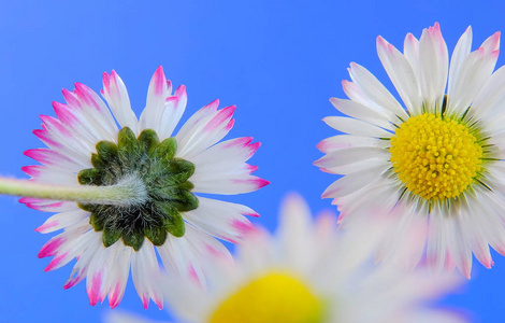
Q1. What width must the gripper clear to close on the daisy flower at (144, 174)?
A1. Somewhere near 0.8 in.

Q2. Find the true width of the underside of flower at (155, 182).
A2. About 0.4 in across.

Q3. How much distance separates the camera from the underside of flower at (155, 182)?
A3. About 3.3 in from the camera.

Q4. In the actual world, the daisy flower at (144, 174) is how far from the green sepal at (128, 148)?
A4. Just about 0.1 in.

